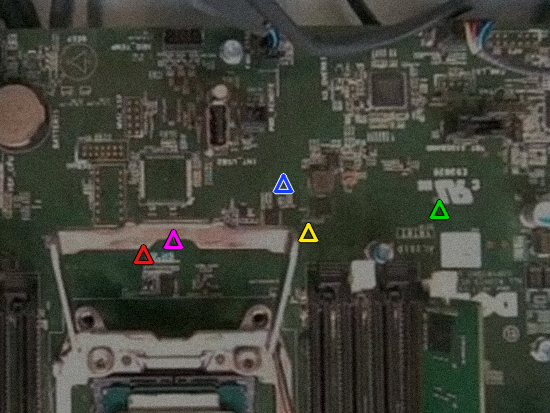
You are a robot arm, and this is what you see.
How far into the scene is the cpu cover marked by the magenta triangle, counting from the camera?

8.3 inches

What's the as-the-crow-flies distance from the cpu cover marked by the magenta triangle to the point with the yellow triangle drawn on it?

1.8 inches

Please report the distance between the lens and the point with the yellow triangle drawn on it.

8.8 inches

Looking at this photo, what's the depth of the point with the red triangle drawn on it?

8.3 inches

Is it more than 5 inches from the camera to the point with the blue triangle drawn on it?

Yes

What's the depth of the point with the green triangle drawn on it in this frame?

9.1 inches

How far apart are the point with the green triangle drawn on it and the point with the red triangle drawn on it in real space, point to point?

3.9 inches

